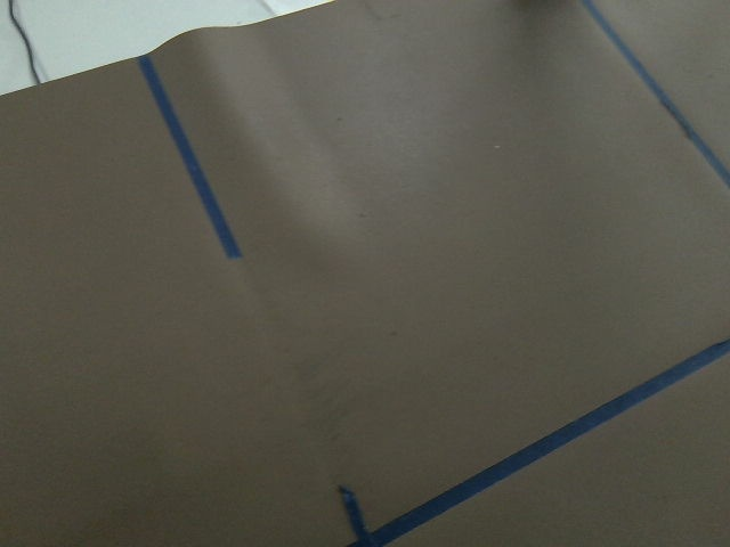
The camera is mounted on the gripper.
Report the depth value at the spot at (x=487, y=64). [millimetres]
Depth: 465 millimeters.

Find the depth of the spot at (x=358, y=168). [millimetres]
It's roughly 416 millimeters from the lens.

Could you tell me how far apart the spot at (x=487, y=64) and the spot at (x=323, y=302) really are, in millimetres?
Looks like 262 millimeters.

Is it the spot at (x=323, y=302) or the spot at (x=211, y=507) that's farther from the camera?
I think the spot at (x=323, y=302).

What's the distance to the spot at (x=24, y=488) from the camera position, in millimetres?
Somewhere near 317 millimeters.

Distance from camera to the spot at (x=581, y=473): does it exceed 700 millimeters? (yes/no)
no

